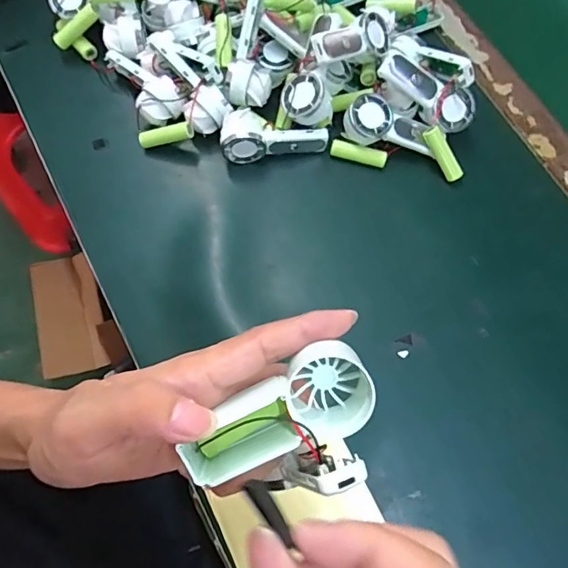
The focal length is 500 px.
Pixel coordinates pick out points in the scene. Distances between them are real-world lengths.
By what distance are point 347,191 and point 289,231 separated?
0.214 feet

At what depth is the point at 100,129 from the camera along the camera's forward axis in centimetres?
48.5

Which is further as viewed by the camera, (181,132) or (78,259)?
(78,259)

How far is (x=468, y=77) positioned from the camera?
0.417 m

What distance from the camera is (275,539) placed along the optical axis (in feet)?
0.542

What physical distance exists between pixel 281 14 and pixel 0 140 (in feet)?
2.385

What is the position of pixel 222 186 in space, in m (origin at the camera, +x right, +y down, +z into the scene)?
(-0.056, -0.089, 0.451)

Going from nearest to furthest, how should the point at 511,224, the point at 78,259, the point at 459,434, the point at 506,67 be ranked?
1. the point at 459,434
2. the point at 511,224
3. the point at 506,67
4. the point at 78,259

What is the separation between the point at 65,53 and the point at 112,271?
0.790ft

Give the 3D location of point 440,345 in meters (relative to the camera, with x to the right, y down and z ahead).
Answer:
(0.127, 0.049, 0.402)

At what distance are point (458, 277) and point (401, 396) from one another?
112 millimetres

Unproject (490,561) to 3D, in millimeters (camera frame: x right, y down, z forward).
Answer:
(148, 199, 356)

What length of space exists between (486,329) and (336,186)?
0.579 feet

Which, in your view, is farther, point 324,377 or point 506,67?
point 506,67

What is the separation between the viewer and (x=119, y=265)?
42.9 centimetres

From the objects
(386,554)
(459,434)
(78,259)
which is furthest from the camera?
(78,259)

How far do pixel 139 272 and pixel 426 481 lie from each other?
284 millimetres

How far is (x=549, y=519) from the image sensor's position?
1.183 ft

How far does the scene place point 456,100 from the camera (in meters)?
0.433

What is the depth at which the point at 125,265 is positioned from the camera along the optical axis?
42.8 cm

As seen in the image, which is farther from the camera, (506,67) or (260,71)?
(506,67)

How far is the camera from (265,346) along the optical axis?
234 mm

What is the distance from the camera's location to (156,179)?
456mm
